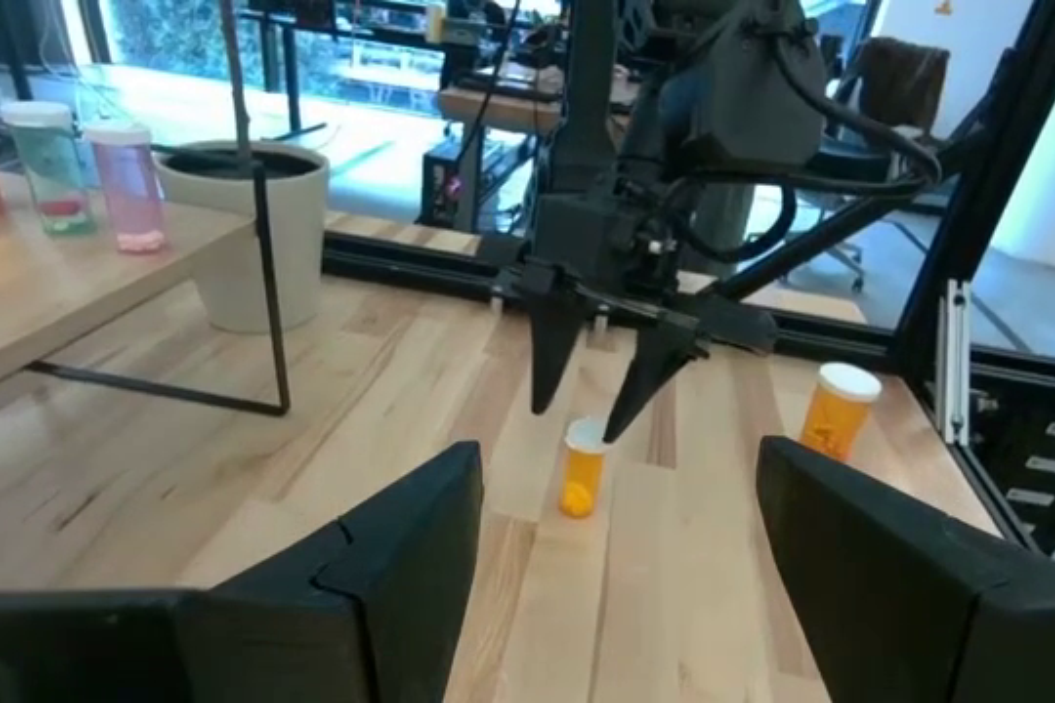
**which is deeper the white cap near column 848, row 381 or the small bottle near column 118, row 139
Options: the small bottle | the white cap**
the white cap

